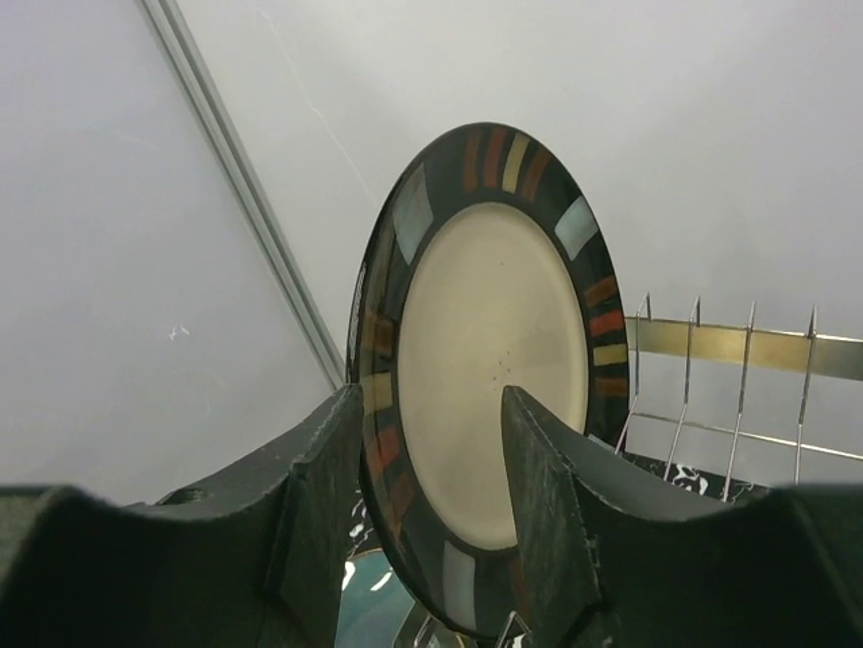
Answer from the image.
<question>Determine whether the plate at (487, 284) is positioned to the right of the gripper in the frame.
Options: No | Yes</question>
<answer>Yes</answer>
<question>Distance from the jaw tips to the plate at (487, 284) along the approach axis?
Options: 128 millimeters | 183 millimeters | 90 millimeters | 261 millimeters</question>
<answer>90 millimeters</answer>
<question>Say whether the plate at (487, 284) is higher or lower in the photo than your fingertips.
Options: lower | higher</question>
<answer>higher</answer>
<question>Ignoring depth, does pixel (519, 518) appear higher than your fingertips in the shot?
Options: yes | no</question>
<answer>no</answer>
